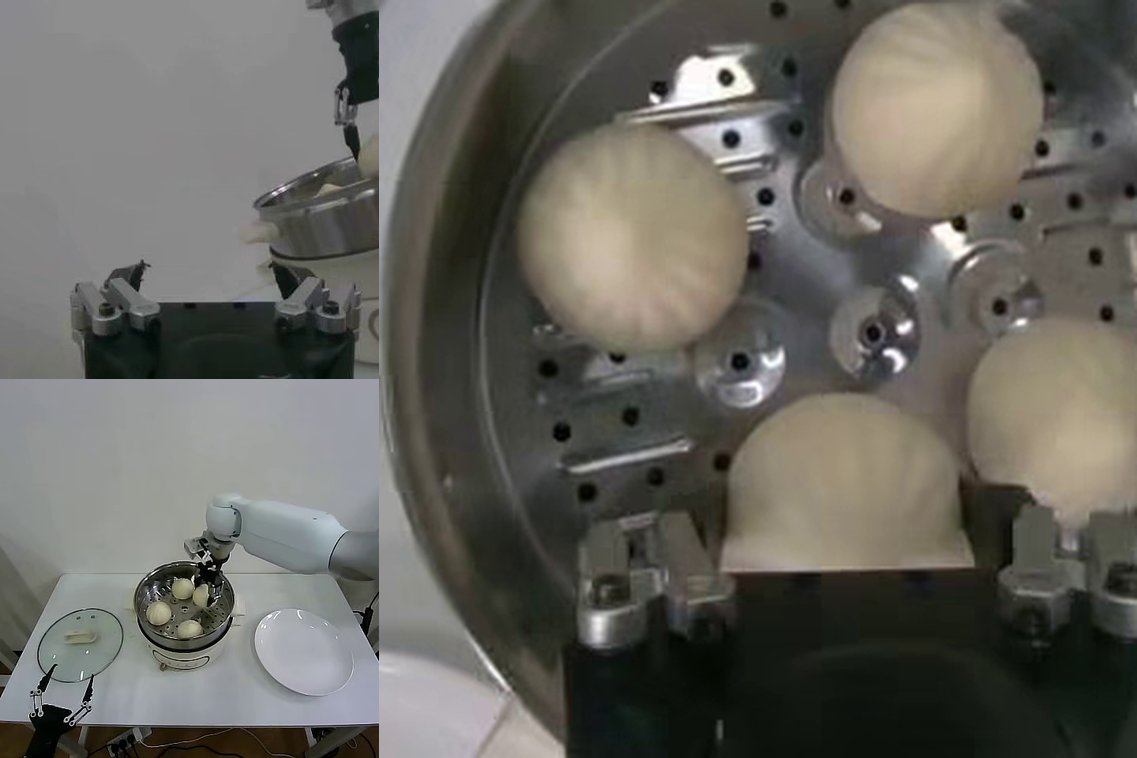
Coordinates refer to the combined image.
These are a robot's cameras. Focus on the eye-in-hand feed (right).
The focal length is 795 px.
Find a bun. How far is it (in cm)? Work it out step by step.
Position in the image: (846, 483)
Edges: (730, 483), (959, 479)
Apparent span = sqrt((959 - 730)^2 + (483 - 479)^2) = 229 px
Real span: about 6.8 cm
Distance from the camera = focal length * real span / apparent span = 795 * 6.8 / 229 = 23.6 cm
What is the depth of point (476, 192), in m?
0.24
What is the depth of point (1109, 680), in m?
0.14
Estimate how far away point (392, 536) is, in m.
0.41
